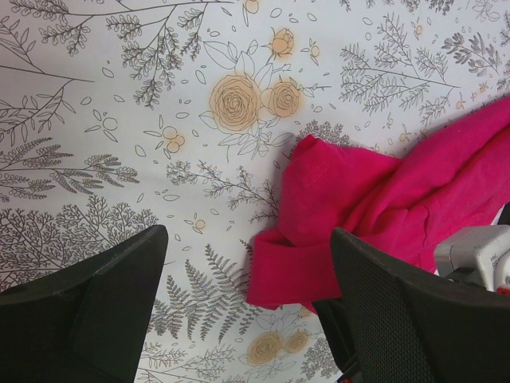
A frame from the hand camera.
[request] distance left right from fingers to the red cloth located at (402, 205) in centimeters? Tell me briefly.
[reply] 15.4 cm right.
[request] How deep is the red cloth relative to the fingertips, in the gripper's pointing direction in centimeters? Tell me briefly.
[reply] Close to 10.8 cm.
